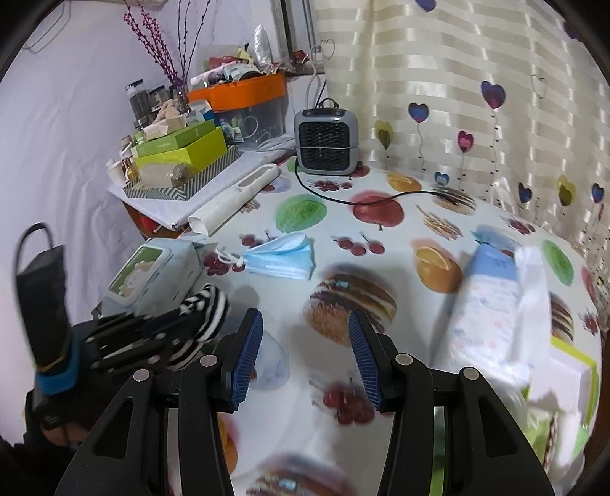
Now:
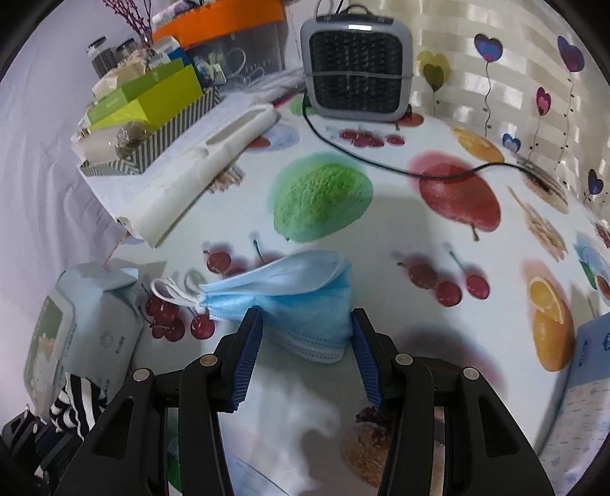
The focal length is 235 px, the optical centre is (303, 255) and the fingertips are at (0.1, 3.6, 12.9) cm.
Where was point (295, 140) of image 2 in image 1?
[289, 187]
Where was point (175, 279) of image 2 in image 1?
[223, 250]
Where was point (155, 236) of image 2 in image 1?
[211, 230]
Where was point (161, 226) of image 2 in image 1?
[215, 225]
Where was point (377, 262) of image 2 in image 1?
[324, 239]
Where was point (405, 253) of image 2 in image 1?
[338, 236]
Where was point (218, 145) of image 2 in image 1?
[245, 187]
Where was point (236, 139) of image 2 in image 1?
[255, 184]
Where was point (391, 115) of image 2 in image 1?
[345, 171]
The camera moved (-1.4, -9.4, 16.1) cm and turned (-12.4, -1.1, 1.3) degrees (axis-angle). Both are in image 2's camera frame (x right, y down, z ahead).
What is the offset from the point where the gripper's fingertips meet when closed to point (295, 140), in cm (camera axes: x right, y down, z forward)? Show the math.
Same point in image 1: (289, 187)
Lens distortion: too large to triangulate
Estimated depth ≈ 22.9 cm
Right of the camera ≈ -0.9 cm
Down from the camera ≈ -12.3 cm
From the fingertips = (right, down, depth) − fingertips = (-0.9, -12.3, 22.9) − (0.1, 3.6, 12.9) = (-1.0, -15.9, 10.0) cm
Between the fingers? no
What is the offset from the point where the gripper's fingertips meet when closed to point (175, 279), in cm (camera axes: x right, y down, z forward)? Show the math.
Same point in image 1: (223, 250)
Lens distortion: significant, but it mostly cancels in the depth
With the camera's turn undone = (223, 250) rotated by (12.4, 1.1, -1.3) degrees = (225, 200)
Parallax in y = 200 − 279 = -79 px
Pixels from centre = 200 − 255 = -55 px
Depth = (focal length × move down − pixels from centre × move ahead) / parallax = (235 × (-9.4) − (-55) × 16.1) / (-79) = (-2209 − (-885.5)) / (-79) = -1323.5 / (-79) = 16.8 cm
Right of the camera ≈ -10.3 cm
Down from the camera ≈ 1.9 cm
From the fingertips = (right, down, depth) − fingertips = (-10.3, 1.9, 16.8) − (0.1, 3.6, 12.9) = (-10.4, -1.7, 3.9) cm
Between the fingers? no
